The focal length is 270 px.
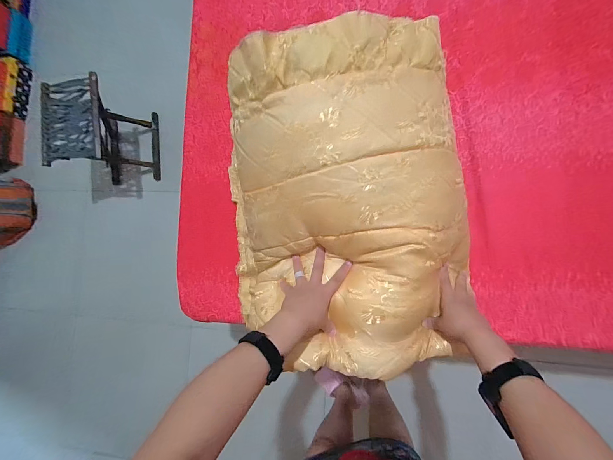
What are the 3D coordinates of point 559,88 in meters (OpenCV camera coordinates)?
(0.559, -0.313, 0.587)

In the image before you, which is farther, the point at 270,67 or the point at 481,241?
the point at 481,241

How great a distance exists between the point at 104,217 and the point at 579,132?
1.800 metres

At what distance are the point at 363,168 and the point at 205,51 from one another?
0.610 meters

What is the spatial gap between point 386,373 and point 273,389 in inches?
35.28

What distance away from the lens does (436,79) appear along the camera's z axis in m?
0.441

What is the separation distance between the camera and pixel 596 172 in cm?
57.3

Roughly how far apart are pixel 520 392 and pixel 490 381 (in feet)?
0.129

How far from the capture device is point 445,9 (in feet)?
2.100

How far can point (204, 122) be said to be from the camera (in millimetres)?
694

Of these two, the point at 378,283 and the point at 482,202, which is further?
the point at 482,202

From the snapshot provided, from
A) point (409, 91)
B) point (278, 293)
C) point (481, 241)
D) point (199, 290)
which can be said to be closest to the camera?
point (409, 91)

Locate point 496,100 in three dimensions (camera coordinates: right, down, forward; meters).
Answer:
(0.433, -0.296, 0.606)

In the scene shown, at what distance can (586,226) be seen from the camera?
563mm

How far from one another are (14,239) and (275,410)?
1637 mm

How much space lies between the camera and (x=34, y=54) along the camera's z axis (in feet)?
5.162

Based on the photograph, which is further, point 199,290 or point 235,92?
point 199,290

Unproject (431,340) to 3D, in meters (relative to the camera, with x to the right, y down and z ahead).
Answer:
(0.237, 0.208, 0.502)

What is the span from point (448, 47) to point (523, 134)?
0.875 feet

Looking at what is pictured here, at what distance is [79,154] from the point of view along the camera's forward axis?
1061mm

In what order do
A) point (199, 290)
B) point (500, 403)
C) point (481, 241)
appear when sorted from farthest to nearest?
point (199, 290) → point (481, 241) → point (500, 403)

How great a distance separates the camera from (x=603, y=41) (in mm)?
580

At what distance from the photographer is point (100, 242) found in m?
1.339
